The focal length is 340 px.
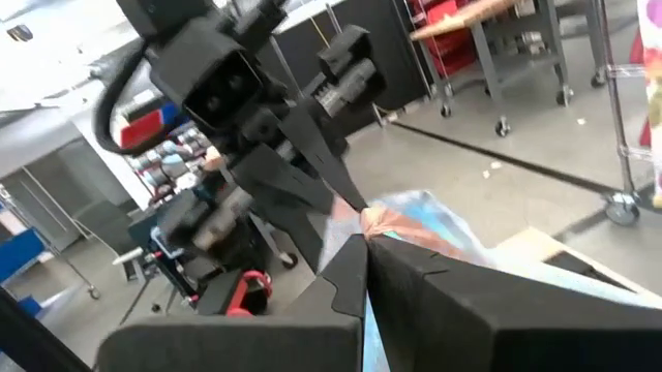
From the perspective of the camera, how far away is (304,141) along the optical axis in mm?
197

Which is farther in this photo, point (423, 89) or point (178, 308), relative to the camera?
point (423, 89)

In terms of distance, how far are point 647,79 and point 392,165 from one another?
226.1cm

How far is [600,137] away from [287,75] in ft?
9.435

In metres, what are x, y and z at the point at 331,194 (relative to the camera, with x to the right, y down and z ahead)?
(0.000, 0.004, 0.192)

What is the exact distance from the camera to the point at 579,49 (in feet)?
10.103

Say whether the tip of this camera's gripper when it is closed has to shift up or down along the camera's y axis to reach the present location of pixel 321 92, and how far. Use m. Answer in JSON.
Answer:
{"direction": "up", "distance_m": 0.081}

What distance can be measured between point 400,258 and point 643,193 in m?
1.792

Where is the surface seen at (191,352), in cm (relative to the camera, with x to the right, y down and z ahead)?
(-1.5, 1.7, 3.5)

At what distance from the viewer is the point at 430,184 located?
2.652m

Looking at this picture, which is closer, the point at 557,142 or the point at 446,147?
the point at 557,142

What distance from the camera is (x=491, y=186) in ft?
7.371

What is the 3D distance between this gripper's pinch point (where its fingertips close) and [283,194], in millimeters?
102

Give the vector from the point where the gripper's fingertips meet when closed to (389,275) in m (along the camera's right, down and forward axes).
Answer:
(0.003, 0.002, -0.030)

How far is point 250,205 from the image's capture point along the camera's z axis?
0.219 meters

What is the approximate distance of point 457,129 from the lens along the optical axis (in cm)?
330.4

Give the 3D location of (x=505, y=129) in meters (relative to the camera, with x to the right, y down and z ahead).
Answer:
(1.418, -0.479, 2.733)

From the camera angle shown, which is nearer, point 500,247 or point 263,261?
point 500,247

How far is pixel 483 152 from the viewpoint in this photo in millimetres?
2677

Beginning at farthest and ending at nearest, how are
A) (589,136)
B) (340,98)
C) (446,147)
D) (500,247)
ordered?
(446,147) → (589,136) → (500,247) → (340,98)

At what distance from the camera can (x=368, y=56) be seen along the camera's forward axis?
23.2 cm

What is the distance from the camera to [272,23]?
207 mm

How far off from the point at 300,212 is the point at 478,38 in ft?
9.284

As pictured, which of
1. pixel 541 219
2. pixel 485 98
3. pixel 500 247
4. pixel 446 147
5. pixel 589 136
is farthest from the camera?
pixel 485 98

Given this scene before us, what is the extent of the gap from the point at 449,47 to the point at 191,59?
418.1cm

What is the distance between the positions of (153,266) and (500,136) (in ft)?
9.918

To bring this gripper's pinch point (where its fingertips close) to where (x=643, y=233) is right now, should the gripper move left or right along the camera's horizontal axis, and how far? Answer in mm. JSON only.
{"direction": "right", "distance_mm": 1304}
